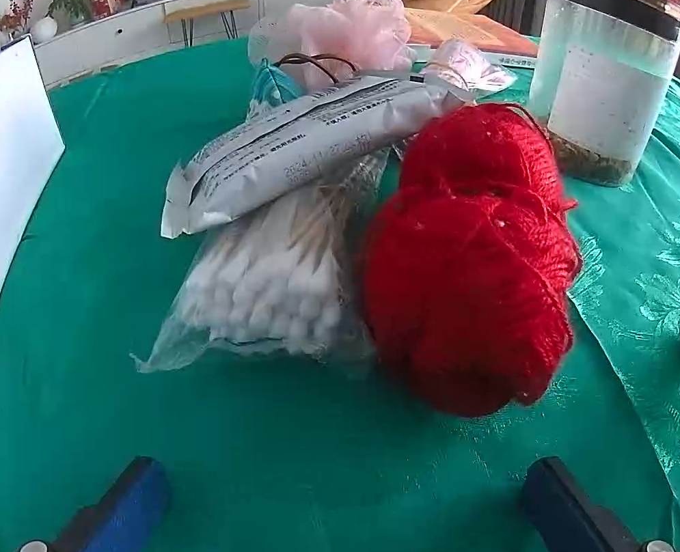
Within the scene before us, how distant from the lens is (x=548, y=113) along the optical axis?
205 millimetres

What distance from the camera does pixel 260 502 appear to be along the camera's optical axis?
0.315ft

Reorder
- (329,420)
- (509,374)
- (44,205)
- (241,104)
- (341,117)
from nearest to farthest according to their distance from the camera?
1. (509,374)
2. (329,420)
3. (341,117)
4. (44,205)
5. (241,104)

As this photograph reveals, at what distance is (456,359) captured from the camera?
0.088 m

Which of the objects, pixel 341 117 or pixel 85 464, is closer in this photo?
pixel 85 464

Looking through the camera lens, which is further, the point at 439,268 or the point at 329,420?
the point at 329,420

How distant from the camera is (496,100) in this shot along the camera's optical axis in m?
0.279

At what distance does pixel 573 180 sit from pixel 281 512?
218mm

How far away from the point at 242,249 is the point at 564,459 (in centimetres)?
11.3

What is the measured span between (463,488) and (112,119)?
0.327 meters

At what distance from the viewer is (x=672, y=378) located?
0.386ft

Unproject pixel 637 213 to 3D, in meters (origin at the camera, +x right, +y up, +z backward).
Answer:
(0.162, 0.041, -0.190)

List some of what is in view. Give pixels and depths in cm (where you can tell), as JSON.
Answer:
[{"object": "grey packet", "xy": [311, 144], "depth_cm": 13.7}, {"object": "black-lidded jar", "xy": [605, 76], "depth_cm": 16.5}, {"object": "pink mesh sponge", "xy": [359, 31]}, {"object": "green tablecloth", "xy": [270, 486], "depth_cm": 9.9}]

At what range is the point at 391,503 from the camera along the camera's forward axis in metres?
0.096

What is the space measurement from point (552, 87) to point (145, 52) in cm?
261.7

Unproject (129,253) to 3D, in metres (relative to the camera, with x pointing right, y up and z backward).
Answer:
(-0.089, 0.012, -0.164)

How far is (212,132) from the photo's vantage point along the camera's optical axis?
0.240m

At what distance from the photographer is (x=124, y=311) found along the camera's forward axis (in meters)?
0.142
